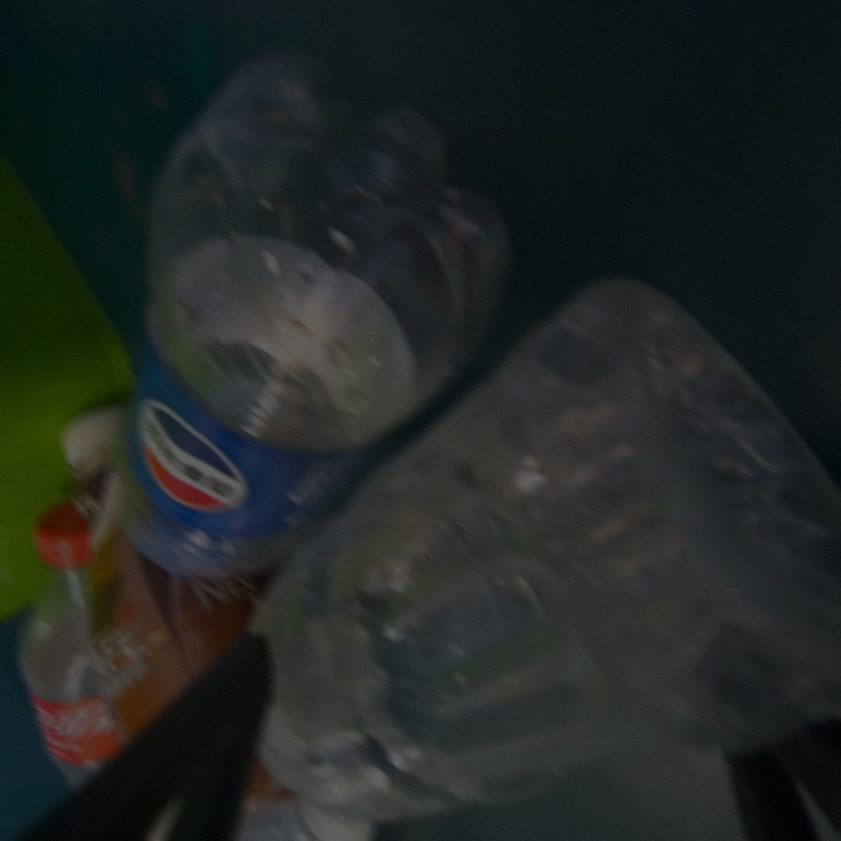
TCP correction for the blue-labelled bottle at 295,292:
2.8 cm left, 6.6 cm up
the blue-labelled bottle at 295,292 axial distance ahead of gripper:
1.2 cm
